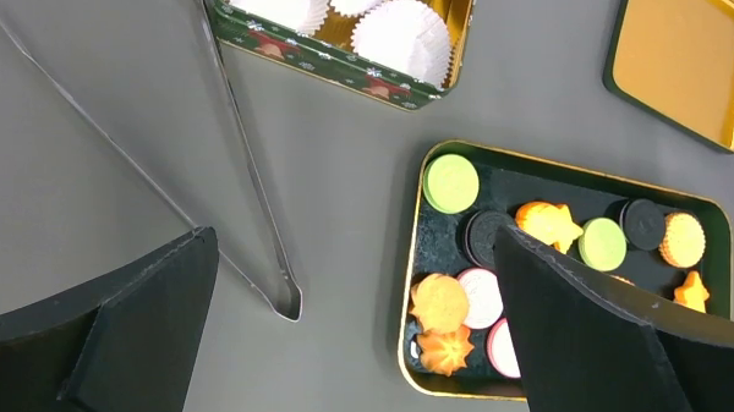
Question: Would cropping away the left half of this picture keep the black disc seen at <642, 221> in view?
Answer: Yes.

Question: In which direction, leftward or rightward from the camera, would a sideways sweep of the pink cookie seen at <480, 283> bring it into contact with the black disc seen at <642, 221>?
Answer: Rightward.

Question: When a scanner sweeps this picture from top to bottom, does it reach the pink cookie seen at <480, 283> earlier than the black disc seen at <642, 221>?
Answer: No.

